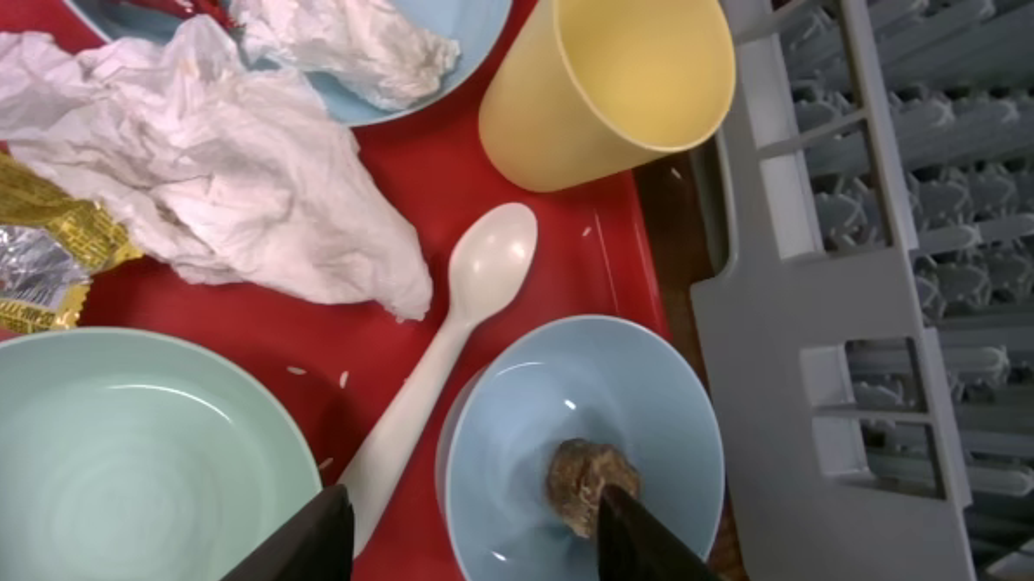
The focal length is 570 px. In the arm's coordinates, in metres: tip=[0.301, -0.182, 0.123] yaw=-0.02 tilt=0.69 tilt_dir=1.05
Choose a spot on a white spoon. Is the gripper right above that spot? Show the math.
White spoon: at (443, 347)
Going straight down, the gripper lands at: (349, 444)
Gap right in the image ≈ 0.033 m
Gap up in the image ≈ 0.039 m
Image right, in the arm's axes = (cos(yaw), sin(yaw)) = (cos(-0.02), sin(-0.02)) = (1.000, -0.020)
Image up, in the arm's axes = (-sin(yaw), cos(yaw)) = (0.020, 1.000)
Move = gap right × image right + gap up × image up = 0.033 × (1.000, -0.020) + 0.039 × (0.020, 1.000) = (0.034, 0.038) m
Goal = tip + move = (0.301, -0.182) + (0.034, 0.038) = (0.335, -0.144) m
Length of the move = √(0.034² + 0.038²) = 0.051 m
Lined up (within 0.02 m)? 0.051 ≥ 0.02, so no
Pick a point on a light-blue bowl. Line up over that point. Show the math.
Light-blue bowl: at (653, 417)
Going straight down, the gripper lands at: (349, 444)
Gap right in the image ≈ 0.126 m
Gap up in the image ≈ 0.012 m
Image right, in the arm's axes = (cos(yaw), sin(yaw)) = (cos(-0.02), sin(-0.02)) = (1.000, -0.020)
Image up, in the arm's axes = (-sin(yaw), cos(yaw)) = (0.020, 1.000)
Move = gap right × image right + gap up × image up = 0.126 × (1.000, -0.020) + 0.012 × (0.020, 1.000) = (0.126, 0.009) m
Goal = tip + move = (0.301, -0.182) + (0.126, 0.009) = (0.427, -0.173) m
Length of the move = √(0.126² + 0.009²) = 0.126 m
Lined up already (within 0.02 m)? 0.126 ≥ 0.02, so no
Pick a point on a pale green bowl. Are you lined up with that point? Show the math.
Pale green bowl: at (80, 469)
Going straight down, the gripper lands at: (349, 444)
Gap right in the image ≈ -0.086 m
Gap up in the image ≈ -0.006 m
Image right, in the arm's axes = (cos(yaw), sin(yaw)) = (cos(-0.02), sin(-0.02)) = (1.000, -0.020)
Image up, in the arm's axes = (-sin(yaw), cos(yaw)) = (0.020, 1.000)
Move = gap right × image right + gap up × image up = -0.086 × (1.000, -0.020) + (-0.006) × (0.020, 1.000) = (-0.086, -0.004) m
Goal = tip + move = (0.301, -0.182) + (-0.086, -0.004) = (0.215, -0.186) m
Length of the move = √((-0.086)² + (-0.004)²) = 0.086 m
Lined up (within 0.02 m)? 0.086 ≥ 0.02, so no
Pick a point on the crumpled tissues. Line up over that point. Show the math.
Crumpled tissues: at (221, 156)
Going straight down, the gripper lands at: (349, 444)
Gap right in the image ≈ -0.050 m
Gap up in the image ≈ 0.093 m
Image right, in the arm's axes = (cos(yaw), sin(yaw)) = (cos(-0.02), sin(-0.02)) = (1.000, -0.020)
Image up, in the arm's axes = (-sin(yaw), cos(yaw)) = (0.020, 1.000)
Move = gap right × image right + gap up × image up = -0.050 × (1.000, -0.020) + 0.093 × (0.020, 1.000) = (-0.048, 0.094) m
Goal = tip + move = (0.301, -0.182) + (-0.048, 0.094) = (0.253, -0.088) m
Length of the move = √((-0.048)² + 0.094²) = 0.106 m
Lined up already (within 0.02 m)? 0.106 ≥ 0.02, so no
